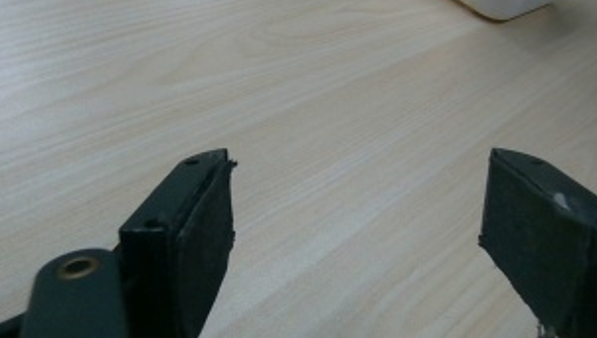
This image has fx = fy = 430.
> Which is farther out, point (x=84, y=82) or point (x=167, y=307)?
Point (x=84, y=82).
> what is distance of point (x=257, y=190) to the camera
Write numbers in words.
Two hundred five millimetres.
> So how far away from us is point (x=526, y=319) in this picture? Write numbers in words.
One hundred eighty-two millimetres.
> Determine whether point (x=562, y=265) is located at a distance greater than 100 millimetres from the camera. Return a boolean.
False
> Point (x=56, y=85) — depth? Write numbers in words.
Two hundred thirty millimetres.
> Checking: how far is point (x=228, y=105) from my camera right now? Write numbers in words.
Two hundred forty millimetres.
> If I drew a straight line from point (x=228, y=105) to point (x=167, y=307), how long would it be? Write numbers in words.
One hundred seventy-nine millimetres.
